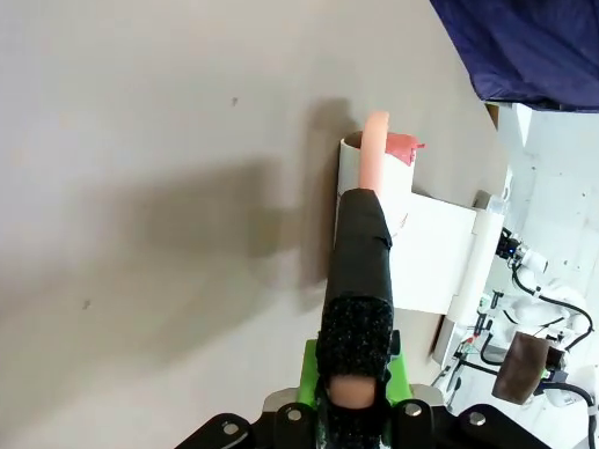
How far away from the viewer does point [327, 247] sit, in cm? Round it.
27 centimetres.
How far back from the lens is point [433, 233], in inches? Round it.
14 inches.
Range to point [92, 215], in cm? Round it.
13 centimetres.
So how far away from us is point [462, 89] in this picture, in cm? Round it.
46 centimetres.
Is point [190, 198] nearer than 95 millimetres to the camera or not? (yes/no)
No.
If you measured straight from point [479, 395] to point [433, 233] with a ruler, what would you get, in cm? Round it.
369 centimetres.
